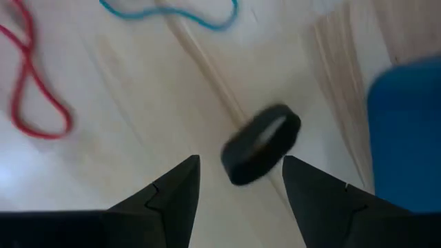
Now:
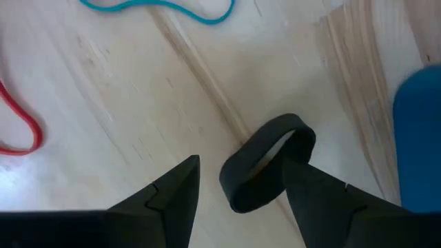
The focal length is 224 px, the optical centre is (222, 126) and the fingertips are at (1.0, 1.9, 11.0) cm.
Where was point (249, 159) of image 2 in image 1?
[246, 142]
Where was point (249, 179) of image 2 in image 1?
[245, 158]
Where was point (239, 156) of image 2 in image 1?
[237, 139]
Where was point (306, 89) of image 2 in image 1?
[294, 83]
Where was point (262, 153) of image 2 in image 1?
[256, 135]
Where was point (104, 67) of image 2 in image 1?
[127, 66]
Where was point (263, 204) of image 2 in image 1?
[258, 178]
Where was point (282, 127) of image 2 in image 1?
[274, 115]
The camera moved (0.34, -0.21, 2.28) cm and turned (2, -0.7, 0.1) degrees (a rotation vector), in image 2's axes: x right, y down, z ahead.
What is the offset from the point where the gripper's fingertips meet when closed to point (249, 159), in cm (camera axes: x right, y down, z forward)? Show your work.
In image 1: (246, 142)
Lens distortion: small
Corrected for the turn = (246, 142) rotated by (-2, 0.7, -0.1) degrees = (249, 150)
Shift in y = 150 - 159 = -9 px, too small to triangulate
Depth by eye: about 10.9 cm
Right of the camera = (x - centre x) * depth / focal length = (249 - 222) * 10.9 / 224 = 1.3 cm
Down from the camera = (y - centre y) * depth / focal length = (159 - 126) * 10.9 / 224 = 1.6 cm
Offset = (right, down, depth) - fingertips = (1.3, 1.6, 10.9) - (1.0, 1.9, 11.0) = (0.3, -0.3, -0.1) cm
Would closing now pinch that exact spot? yes
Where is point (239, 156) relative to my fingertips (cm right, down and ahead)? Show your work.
In image 1: (237, 139)
Lens distortion: small
Corrected for the turn = (237, 139) rotated by (-2, 0.7, -0.1) degrees = (240, 147)
Shift in y = 147 - 156 = -9 px, too small to triangulate
Depth by eye: about 11.5 cm
Right of the camera = (x - centre x) * depth / focal length = (239 - 222) * 11.5 / 224 = 0.9 cm
Down from the camera = (y - centre y) * depth / focal length = (156 - 126) * 11.5 / 224 = 1.5 cm
Offset = (right, down, depth) - fingertips = (0.9, 1.5, 11.5) - (1.0, 1.9, 11.0) = (-0.1, -0.4, 0.5) cm
Would closing now pinch that exact spot? maybe
